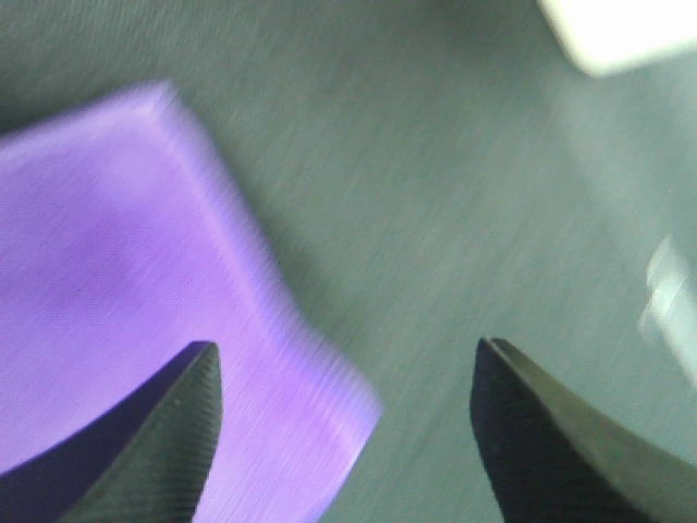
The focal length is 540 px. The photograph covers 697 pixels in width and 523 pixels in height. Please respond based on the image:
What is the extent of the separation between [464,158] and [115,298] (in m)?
0.17

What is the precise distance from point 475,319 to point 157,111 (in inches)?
6.70

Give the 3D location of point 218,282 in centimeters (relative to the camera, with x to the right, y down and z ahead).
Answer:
(-4.9, 1.7, 20.8)

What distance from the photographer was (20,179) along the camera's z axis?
0.573ft

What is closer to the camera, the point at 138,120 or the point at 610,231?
the point at 138,120

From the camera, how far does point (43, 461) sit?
7.2 centimetres

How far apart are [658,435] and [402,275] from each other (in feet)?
0.65

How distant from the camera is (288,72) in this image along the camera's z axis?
22.3cm

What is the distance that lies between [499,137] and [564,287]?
0.290 feet

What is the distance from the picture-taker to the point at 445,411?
253 millimetres

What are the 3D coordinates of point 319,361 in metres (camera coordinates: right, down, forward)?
(-0.011, 0.052, 0.226)

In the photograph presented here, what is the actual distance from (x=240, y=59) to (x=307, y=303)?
102 millimetres

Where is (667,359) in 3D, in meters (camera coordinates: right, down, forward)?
(0.192, 0.073, 0.325)

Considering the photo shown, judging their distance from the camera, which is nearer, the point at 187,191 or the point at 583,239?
the point at 187,191

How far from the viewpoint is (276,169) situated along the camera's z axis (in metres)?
0.22

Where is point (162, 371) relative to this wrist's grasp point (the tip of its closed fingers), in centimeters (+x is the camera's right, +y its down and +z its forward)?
(-3.4, -0.7, -2.1)

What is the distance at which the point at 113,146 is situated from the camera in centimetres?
19.2

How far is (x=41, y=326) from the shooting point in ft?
0.59

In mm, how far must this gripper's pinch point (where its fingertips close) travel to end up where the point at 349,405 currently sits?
117

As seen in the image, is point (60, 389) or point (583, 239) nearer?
point (60, 389)

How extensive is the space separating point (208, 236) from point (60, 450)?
0.14 m

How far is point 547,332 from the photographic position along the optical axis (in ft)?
0.93

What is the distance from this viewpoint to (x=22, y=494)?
0.210 feet

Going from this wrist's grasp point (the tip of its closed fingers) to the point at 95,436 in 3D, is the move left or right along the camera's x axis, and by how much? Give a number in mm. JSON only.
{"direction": "left", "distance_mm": 37}

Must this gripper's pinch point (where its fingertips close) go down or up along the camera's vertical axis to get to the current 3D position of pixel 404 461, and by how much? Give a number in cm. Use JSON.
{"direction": "down", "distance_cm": 6.8}
